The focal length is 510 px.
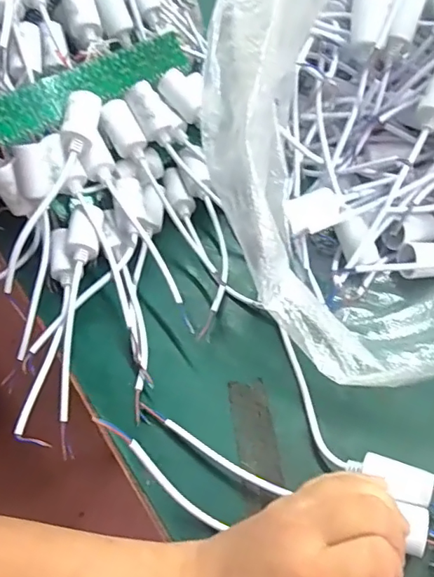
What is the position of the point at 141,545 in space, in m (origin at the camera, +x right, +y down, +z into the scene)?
(-0.044, 0.149, 0.284)

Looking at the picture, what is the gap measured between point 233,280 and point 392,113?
0.195 metres

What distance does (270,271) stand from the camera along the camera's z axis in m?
0.353

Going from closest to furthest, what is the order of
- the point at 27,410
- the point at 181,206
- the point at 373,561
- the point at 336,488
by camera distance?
the point at 373,561 → the point at 336,488 → the point at 27,410 → the point at 181,206

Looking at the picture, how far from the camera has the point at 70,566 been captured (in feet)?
0.877

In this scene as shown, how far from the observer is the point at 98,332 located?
1.397ft

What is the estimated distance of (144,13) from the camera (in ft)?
1.713

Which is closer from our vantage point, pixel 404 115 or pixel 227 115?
pixel 227 115

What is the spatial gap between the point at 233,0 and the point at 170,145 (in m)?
0.153

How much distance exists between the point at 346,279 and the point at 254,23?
0.204 meters

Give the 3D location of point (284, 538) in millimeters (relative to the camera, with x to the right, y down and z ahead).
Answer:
(34, 127, 247)

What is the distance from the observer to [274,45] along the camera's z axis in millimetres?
331

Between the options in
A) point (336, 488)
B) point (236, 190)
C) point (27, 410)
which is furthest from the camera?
point (27, 410)

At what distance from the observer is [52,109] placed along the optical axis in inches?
17.96

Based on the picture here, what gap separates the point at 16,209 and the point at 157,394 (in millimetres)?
207

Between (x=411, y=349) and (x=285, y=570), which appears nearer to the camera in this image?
(x=285, y=570)

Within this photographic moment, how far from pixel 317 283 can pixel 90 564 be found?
27.7 centimetres

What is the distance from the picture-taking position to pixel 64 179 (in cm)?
42.8

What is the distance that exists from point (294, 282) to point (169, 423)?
5.42 inches

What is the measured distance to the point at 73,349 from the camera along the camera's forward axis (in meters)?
0.418

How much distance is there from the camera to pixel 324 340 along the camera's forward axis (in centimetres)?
35.6

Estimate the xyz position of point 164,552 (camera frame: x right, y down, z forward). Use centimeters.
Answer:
(-3.0, 15.1, 28.0)

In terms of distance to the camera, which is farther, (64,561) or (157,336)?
(157,336)
